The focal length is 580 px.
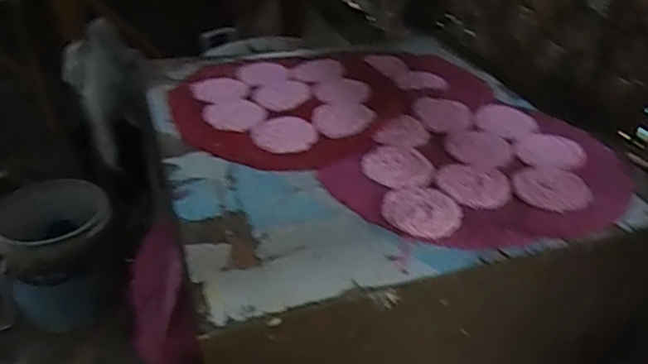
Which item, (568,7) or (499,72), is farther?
(499,72)

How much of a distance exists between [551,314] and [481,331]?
3.48 inches

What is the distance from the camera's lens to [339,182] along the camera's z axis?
26.45 inches

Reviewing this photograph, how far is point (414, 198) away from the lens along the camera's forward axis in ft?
2.055

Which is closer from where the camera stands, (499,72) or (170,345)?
(170,345)

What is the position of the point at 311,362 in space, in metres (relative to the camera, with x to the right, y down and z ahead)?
(-0.012, 0.173, 0.558)

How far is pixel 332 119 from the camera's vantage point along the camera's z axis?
0.768 meters

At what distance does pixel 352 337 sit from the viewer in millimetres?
556

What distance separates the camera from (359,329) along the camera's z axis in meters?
0.551

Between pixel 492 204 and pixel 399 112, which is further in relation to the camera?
pixel 399 112

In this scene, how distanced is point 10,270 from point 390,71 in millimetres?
1278

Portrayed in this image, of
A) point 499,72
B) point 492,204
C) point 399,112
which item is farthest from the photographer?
point 499,72

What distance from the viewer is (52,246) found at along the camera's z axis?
5.208 feet

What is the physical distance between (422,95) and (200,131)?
311 millimetres

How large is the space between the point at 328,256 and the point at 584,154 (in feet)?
1.198

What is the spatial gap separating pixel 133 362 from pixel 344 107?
45.55 inches

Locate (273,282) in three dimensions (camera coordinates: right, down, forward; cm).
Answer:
(-4.5, 9.1, 52.9)

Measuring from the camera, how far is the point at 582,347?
2.309 ft

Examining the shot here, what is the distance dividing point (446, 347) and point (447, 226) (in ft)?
0.422

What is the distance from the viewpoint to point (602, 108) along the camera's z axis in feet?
3.261

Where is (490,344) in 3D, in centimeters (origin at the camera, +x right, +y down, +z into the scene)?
(18.0, 17.6, 62.9)

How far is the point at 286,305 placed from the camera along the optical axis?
19.62 inches

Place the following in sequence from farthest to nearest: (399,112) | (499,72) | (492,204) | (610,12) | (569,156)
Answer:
(499,72)
(610,12)
(399,112)
(569,156)
(492,204)
